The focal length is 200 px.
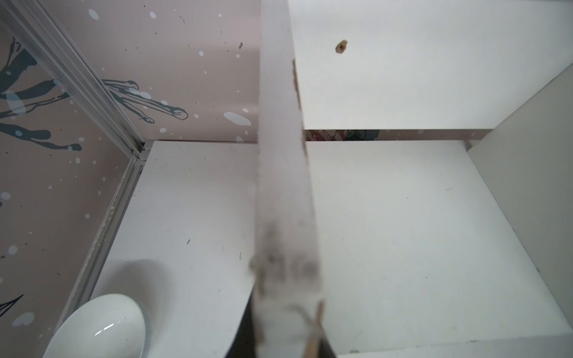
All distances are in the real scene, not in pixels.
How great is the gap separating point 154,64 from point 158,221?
282 mm

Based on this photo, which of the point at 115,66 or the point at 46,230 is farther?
the point at 115,66

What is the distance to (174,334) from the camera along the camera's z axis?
312mm

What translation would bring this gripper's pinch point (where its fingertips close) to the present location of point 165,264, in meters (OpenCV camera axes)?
(-0.212, 0.099, 0.265)

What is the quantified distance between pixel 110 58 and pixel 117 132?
6.23 inches

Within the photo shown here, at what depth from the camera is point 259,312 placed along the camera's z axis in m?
0.051

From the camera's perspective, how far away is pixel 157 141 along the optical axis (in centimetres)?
52.5

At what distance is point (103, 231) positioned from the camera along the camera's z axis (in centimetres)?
42.9

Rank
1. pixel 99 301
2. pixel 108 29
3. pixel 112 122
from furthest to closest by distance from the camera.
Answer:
pixel 112 122 → pixel 108 29 → pixel 99 301

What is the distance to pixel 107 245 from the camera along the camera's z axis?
16.12 inches

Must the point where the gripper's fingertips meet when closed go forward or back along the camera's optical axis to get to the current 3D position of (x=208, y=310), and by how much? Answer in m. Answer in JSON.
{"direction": "forward", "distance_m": 0.234}

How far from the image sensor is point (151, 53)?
14.25 inches

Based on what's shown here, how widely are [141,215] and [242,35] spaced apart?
14.76 inches

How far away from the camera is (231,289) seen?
346mm

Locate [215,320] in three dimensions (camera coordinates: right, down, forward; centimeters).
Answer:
(-11.0, 21.9, 32.3)

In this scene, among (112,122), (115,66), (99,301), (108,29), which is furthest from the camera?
(112,122)

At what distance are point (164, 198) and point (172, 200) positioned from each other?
0.061 feet

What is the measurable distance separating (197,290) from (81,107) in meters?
0.396

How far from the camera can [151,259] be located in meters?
0.363

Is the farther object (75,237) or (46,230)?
(75,237)

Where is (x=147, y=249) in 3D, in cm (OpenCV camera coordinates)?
(-25.1, 12.9, 37.2)

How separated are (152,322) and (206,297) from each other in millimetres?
85

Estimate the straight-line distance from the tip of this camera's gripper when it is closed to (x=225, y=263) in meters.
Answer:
0.307

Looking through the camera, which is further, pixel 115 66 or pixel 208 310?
pixel 115 66

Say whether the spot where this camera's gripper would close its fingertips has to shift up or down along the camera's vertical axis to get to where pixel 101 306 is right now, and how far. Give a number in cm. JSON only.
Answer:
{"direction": "down", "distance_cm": 12.2}

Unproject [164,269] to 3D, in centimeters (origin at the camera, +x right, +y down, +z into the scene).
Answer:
(-21.0, 15.7, 35.6)

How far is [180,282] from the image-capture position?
1.139 feet
